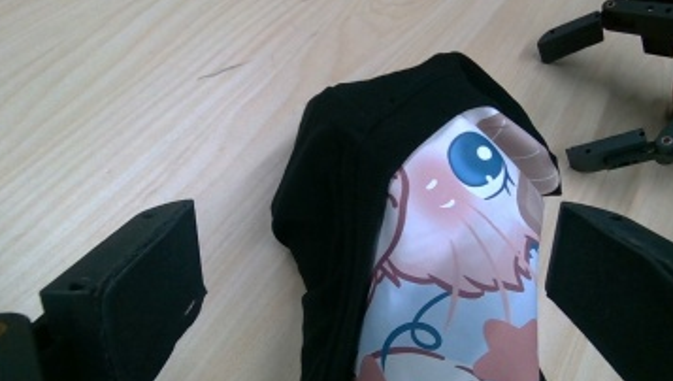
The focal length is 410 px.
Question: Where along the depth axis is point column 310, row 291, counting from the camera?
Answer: 175 millimeters

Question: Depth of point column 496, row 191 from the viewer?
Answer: 133 millimeters

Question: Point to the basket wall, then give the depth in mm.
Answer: no basket wall in this image

